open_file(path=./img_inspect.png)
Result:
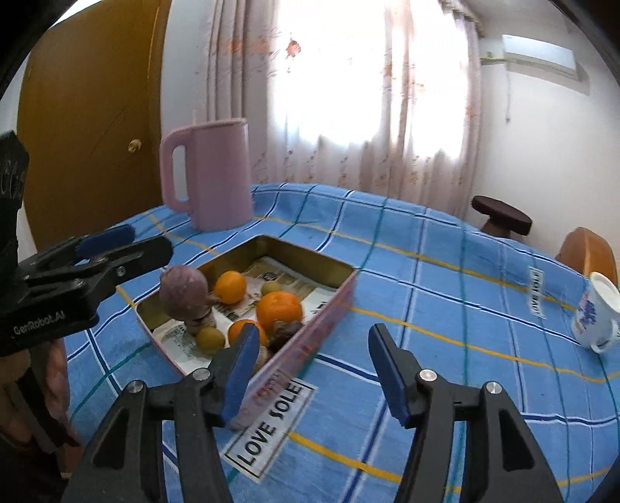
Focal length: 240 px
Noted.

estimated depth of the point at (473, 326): 234 millimeters
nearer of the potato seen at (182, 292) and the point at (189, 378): the point at (189, 378)
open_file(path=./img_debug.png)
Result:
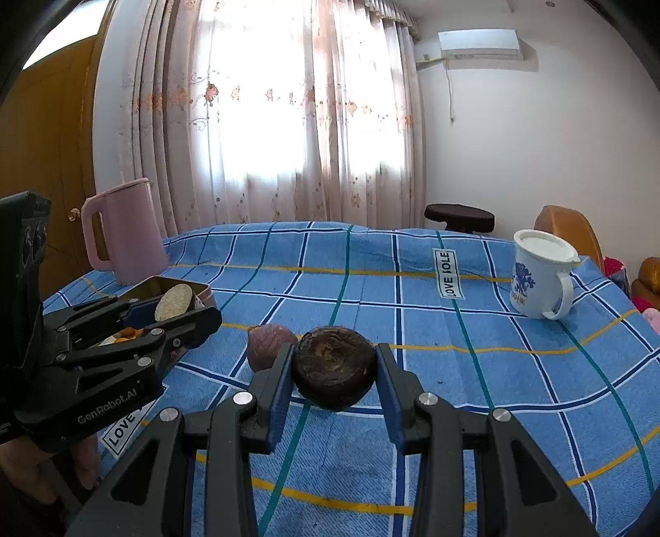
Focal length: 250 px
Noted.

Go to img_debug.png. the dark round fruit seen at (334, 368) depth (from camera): 102 millimeters
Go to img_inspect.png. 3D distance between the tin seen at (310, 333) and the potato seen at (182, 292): 111 millimeters
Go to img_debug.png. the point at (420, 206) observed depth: 2246 millimeters
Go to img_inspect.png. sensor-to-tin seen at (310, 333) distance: 188 millimeters
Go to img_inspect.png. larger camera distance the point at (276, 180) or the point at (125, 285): the point at (276, 180)
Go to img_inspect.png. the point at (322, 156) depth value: 1167 millimeters
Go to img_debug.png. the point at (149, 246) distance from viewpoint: 429 millimeters
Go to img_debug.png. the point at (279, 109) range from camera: 1119 millimeters
